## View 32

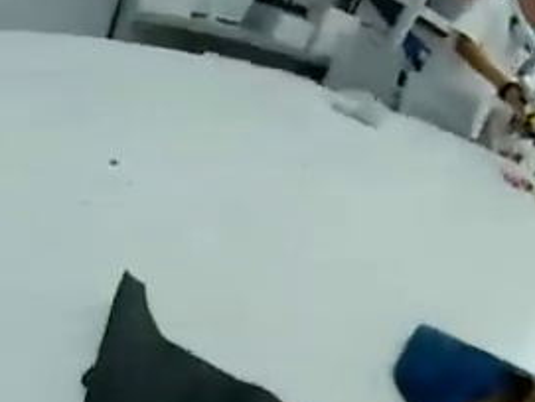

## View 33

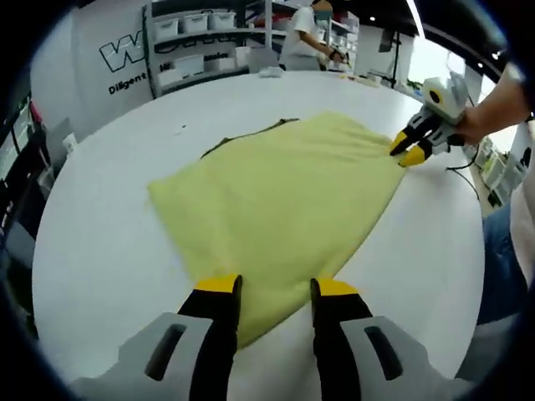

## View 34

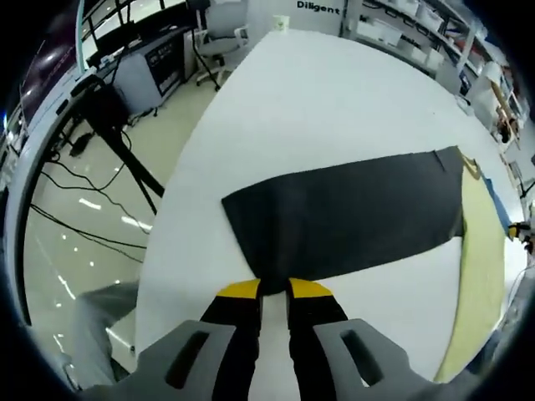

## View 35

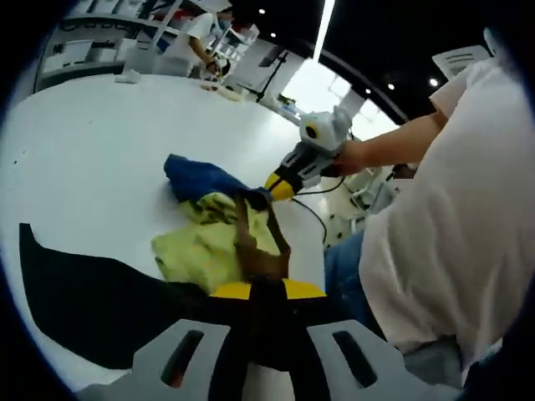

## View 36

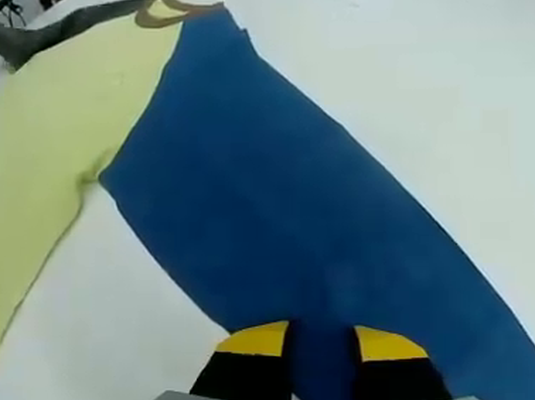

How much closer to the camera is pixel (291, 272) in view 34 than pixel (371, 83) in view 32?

2.199 m.

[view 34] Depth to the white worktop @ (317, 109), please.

Around 0.220 m.

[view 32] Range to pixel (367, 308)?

Around 0.330 m.

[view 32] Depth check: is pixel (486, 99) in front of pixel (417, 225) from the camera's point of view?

No.

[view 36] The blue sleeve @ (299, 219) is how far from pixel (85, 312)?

Around 0.129 m.

